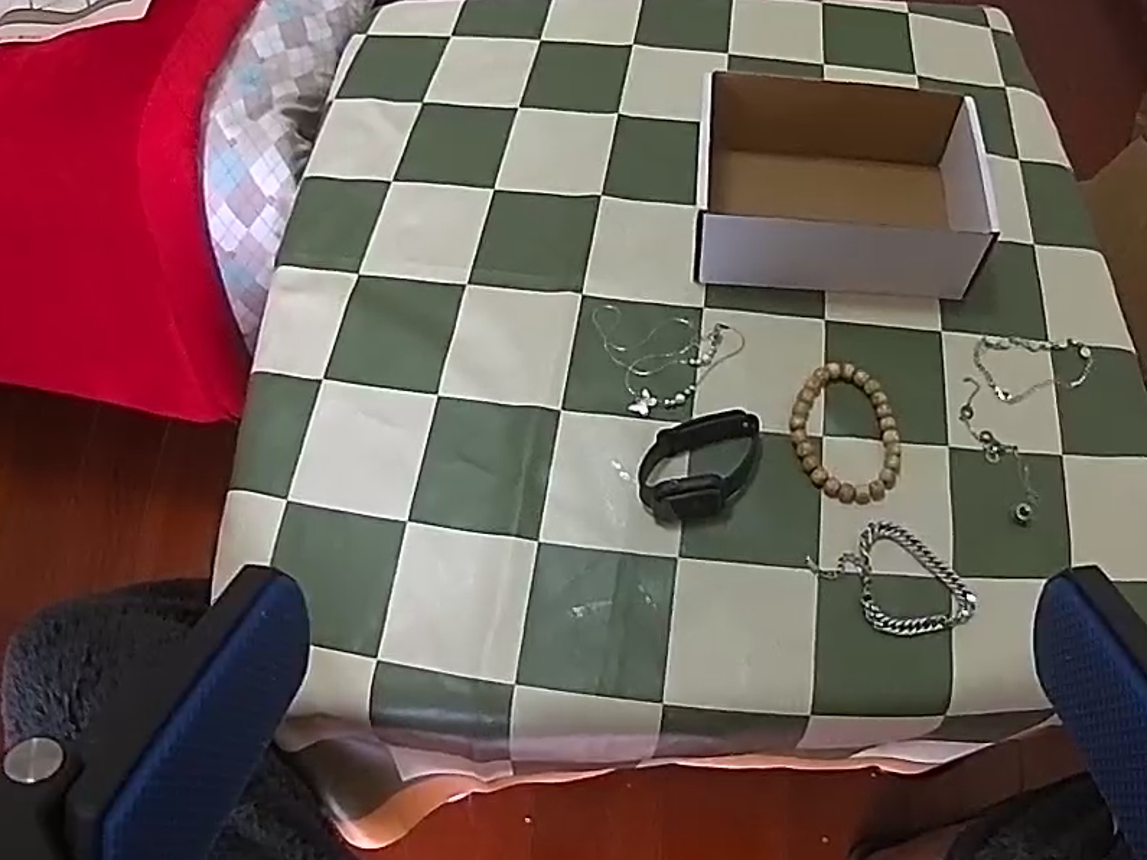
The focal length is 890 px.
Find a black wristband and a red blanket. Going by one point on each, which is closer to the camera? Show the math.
Black wristband: pixel (687, 497), depth ~ 46.4 cm
Red blanket: pixel (6, 224), depth ~ 59.9 cm
Comparison: 46.4 < 59.9
Answer: black wristband
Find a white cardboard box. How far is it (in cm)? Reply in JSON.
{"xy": [823, 185], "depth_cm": 60.7}
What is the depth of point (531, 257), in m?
0.57
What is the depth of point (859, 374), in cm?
52.2
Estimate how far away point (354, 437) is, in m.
0.50
